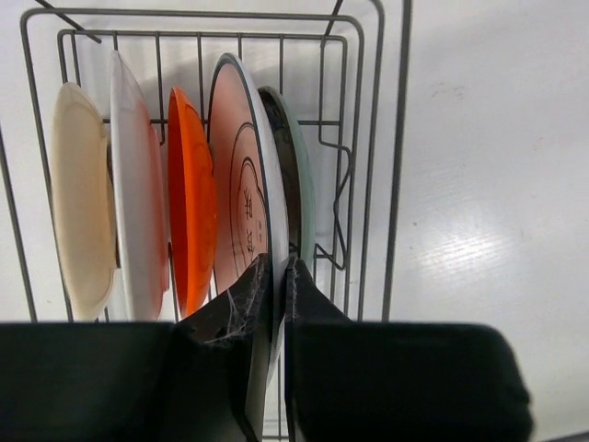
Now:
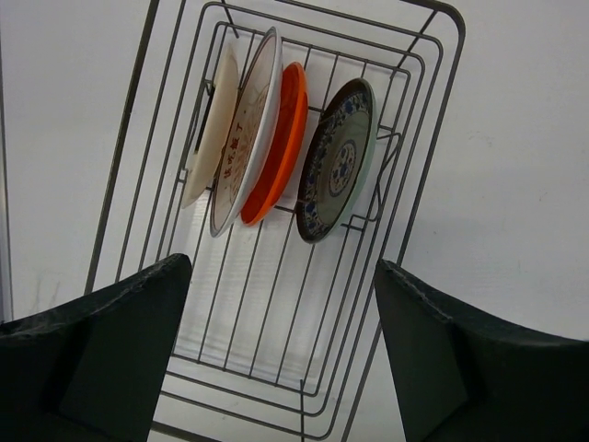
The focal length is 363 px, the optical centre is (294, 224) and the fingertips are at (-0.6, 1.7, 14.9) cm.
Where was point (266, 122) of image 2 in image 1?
[129, 238]
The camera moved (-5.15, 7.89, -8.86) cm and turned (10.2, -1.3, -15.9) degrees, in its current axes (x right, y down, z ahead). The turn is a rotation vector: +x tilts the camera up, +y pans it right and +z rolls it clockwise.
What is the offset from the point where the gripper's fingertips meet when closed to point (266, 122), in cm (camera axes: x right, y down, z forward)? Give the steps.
In image 1: (129, 238)
Lens distortion: small
With the camera's turn undone = (129, 238) rotated by (-10.2, 1.3, 15.9) degrees = (130, 257)
Shift in x = 130 − 266 = -136 px
Pixels from centre = 130 − 294 = -164 px
Depth = (focal length × move right − pixels from centre × move ahead) / shift = (363 × (-5.15) − (-164) × (-8.86)) / (-136) = (-1869.45 − 1453.04) / (-136) = -3322.49 / (-136) = 24.4 cm
Right of the camera = (x − centre x) × depth / focal length = (266 − 294) × 24.4 / 363 = -1.9 cm
Down from the camera = (y − centre y) × depth / focal length = (122 − 224) × 24.4 / 363 = -6.9 cm
Offset = (right, down, depth) − fingertips = (-1.9, -6.9, 24.4) − (-0.6, 1.7, 14.9) = (-1.3, -8.6, 9.5) cm
If I closed now, would that point be between the fingertips? no
